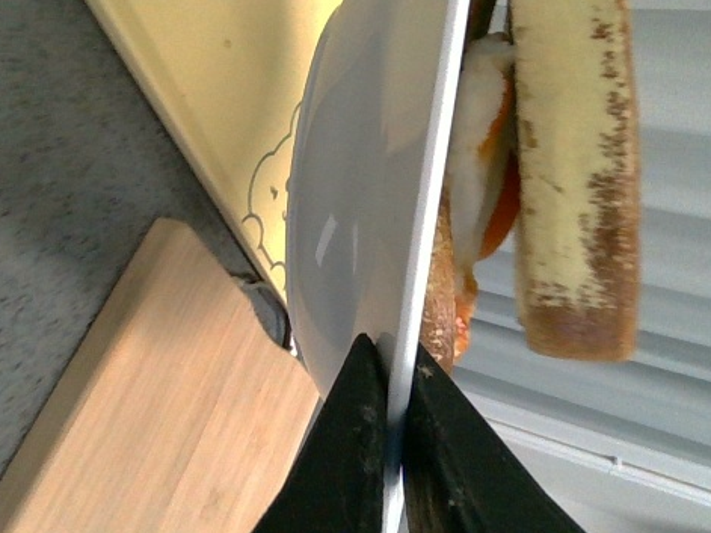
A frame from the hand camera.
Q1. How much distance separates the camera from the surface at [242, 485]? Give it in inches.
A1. 13.5 inches.

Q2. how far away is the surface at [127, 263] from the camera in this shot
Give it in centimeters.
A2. 23.5 centimeters.

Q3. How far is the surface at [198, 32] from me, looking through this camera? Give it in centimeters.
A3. 24.6 centimeters.

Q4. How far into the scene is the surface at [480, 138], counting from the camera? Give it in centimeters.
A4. 12.3 centimeters.

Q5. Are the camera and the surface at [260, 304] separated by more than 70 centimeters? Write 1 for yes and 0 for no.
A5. 0

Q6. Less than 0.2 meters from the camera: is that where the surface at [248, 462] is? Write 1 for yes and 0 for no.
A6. 0

